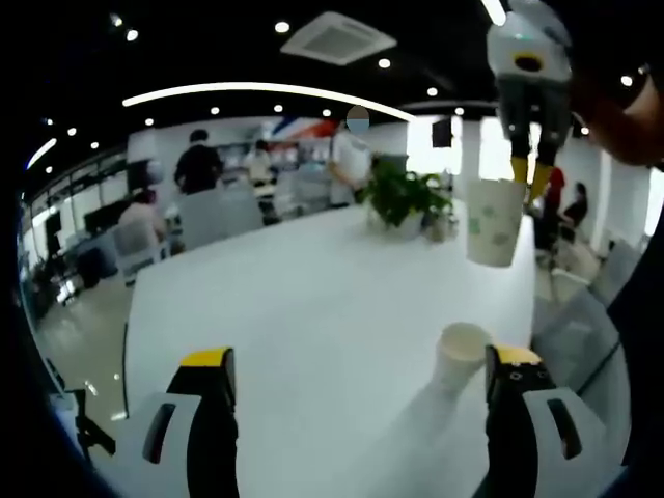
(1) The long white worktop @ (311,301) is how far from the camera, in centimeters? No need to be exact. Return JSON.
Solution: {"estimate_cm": 51}
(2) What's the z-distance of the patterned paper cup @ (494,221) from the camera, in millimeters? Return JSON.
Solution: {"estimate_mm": 172}
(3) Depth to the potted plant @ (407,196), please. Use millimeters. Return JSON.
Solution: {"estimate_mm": 807}
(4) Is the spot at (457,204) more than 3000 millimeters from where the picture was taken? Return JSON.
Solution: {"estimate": false}
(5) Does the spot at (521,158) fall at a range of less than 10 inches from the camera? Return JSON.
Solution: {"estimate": true}
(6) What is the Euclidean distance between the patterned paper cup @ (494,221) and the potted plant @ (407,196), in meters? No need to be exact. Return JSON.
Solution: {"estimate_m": 0.67}
